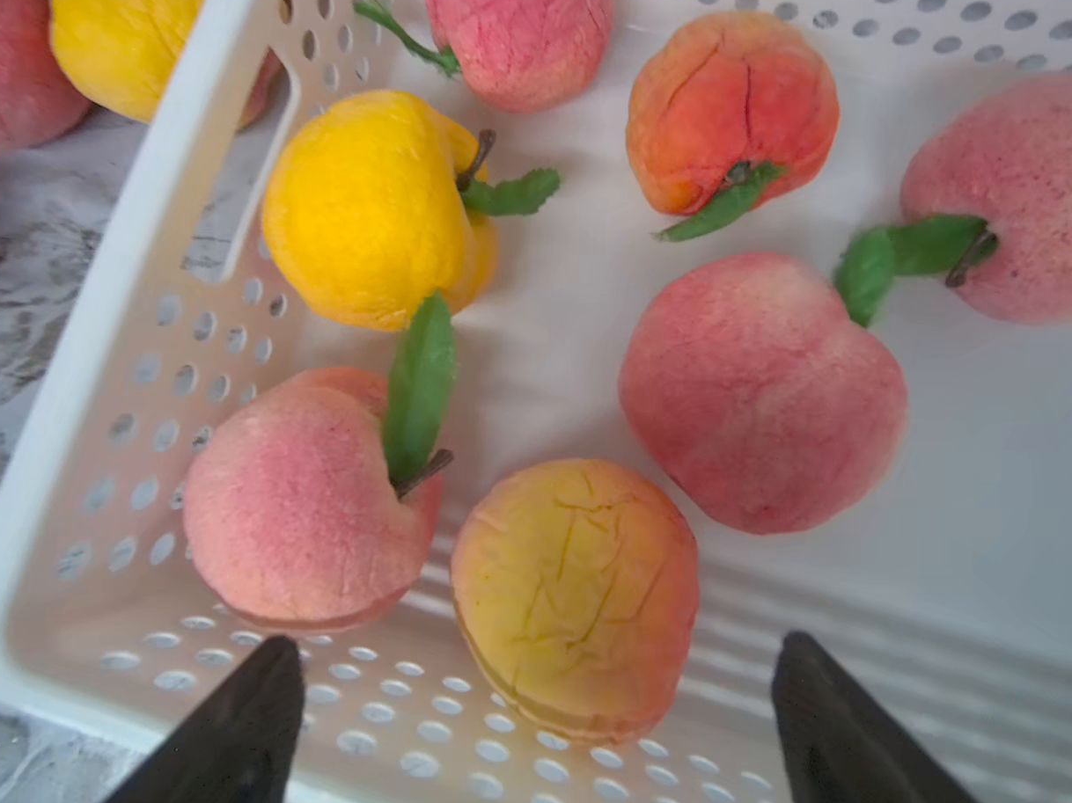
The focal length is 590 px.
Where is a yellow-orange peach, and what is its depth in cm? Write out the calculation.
Pixel: (576, 599)
Edges: (451, 566), (694, 627)
Span in pixels = √((694 − 451)² + (627 − 566)²) = 251 px
Physical span ≈ 6.3 cm
Depth = focal length × physical span / span in pixels = 590 × 6.3 / 251 = 14.8 cm
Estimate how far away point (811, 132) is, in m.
0.180
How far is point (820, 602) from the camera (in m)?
0.196
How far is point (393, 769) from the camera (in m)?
0.126
